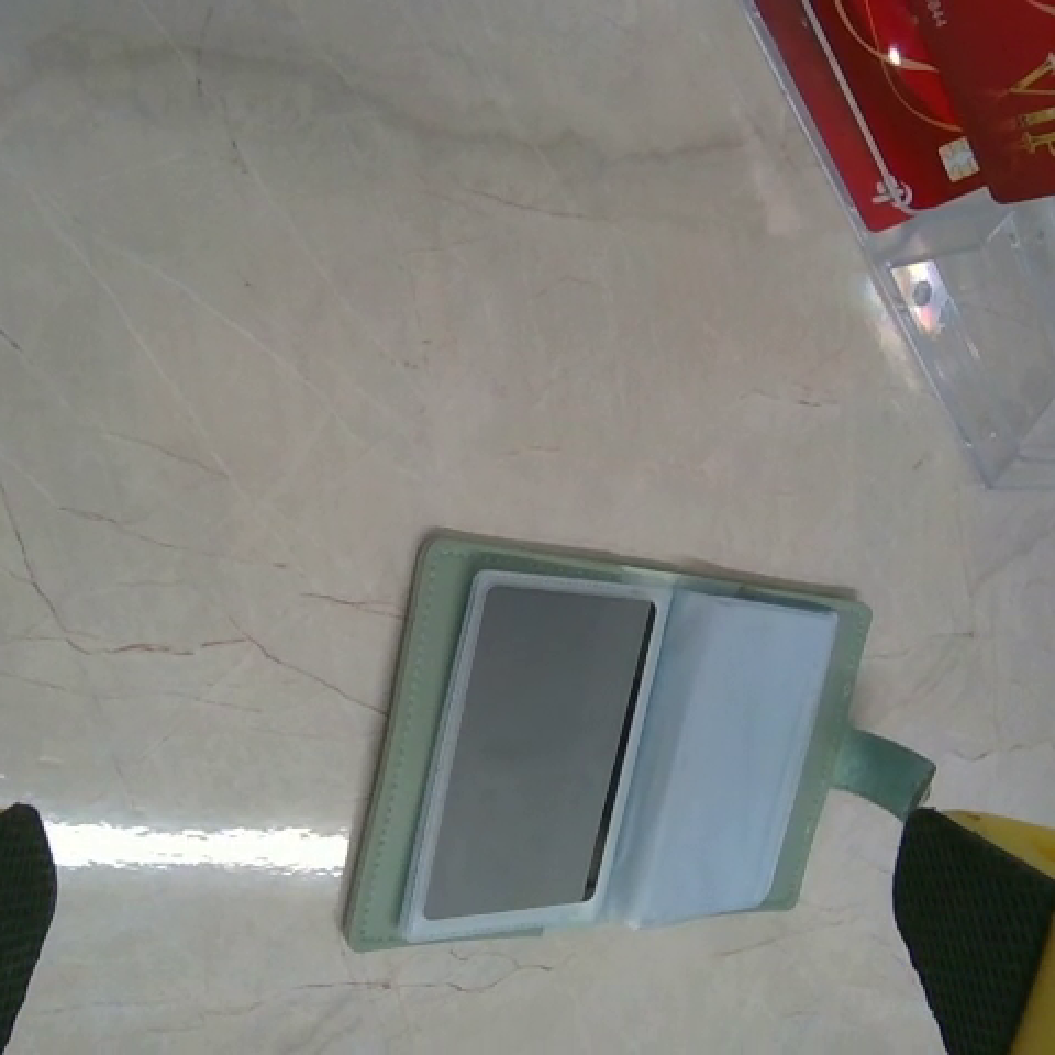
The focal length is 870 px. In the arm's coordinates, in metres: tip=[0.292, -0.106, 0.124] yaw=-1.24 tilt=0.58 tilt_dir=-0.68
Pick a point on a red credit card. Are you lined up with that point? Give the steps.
Red credit card: at (867, 82)
Spot straight below the gripper: (228, 624)
Gap right in the picture ≈ 0.162 m
Gap up in the picture ≈ 0.127 m
Picture right, in the arm's axes = (cos(yaw), sin(yaw)) = (cos(-1.24), sin(-1.24)) = (0.325, -0.946)
Picture up, in the arm's axes = (-sin(yaw), cos(yaw)) = (0.946, 0.325)
Move = gap right · picture right + gap up · picture up = 0.162 · (0.325, -0.946) + 0.127 · (0.946, 0.325) = (0.173, -0.112) m
Goal = tip + move = (0.292, -0.106) + (0.173, -0.112) = (0.465, -0.218) m
Length of the move = √(0.173² + (-0.112)²) = 0.206 m
Lined up (within 0.02 m)? 0.206 ≥ 0.02, so no
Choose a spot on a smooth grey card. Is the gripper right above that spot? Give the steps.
Smooth grey card: at (559, 658)
Spot straight below the gripper: (228, 624)
Gap right in the picture ≈ 0.080 m
Gap up in the picture ≈ -0.018 m
Picture right, in the arm's axes = (cos(yaw), sin(yaw)) = (cos(-1.24), sin(-1.24)) = (0.325, -0.946)
Picture up, in the arm's axes = (-sin(yaw), cos(yaw)) = (0.946, 0.325)
Move = gap right · picture right + gap up · picture up = 0.080 · (0.325, -0.946) + (-0.018) · (0.946, 0.325) = (0.009, -0.082) m
Goal = tip + move = (0.292, -0.106) + (0.009, -0.082) = (0.301, -0.188) m
Length of the move = √(0.009² + (-0.082)²) = 0.082 m
Lined up (within 0.02 m)? 0.082 ≥ 0.02, so no
